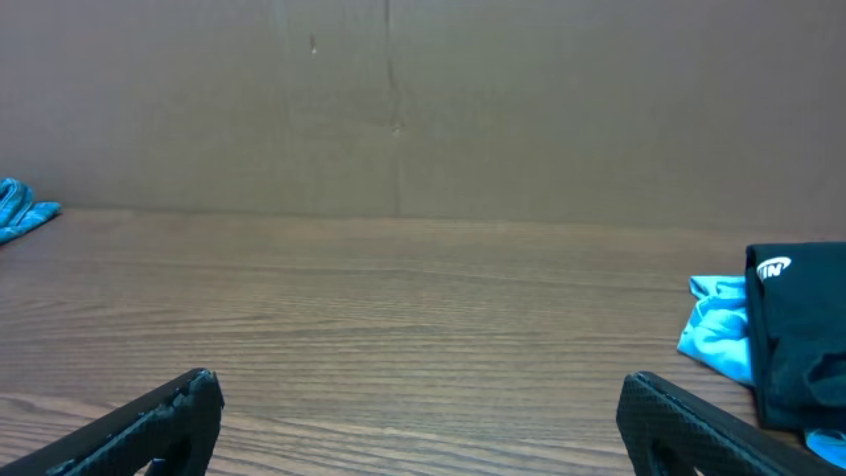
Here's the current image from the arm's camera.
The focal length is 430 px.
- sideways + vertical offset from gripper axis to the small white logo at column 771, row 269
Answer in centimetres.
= 28.6 to the right / 9.7 down
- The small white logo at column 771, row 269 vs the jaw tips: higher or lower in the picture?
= higher
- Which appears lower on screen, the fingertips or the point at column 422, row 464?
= the point at column 422, row 464
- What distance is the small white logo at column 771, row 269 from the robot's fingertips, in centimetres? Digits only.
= 38.2
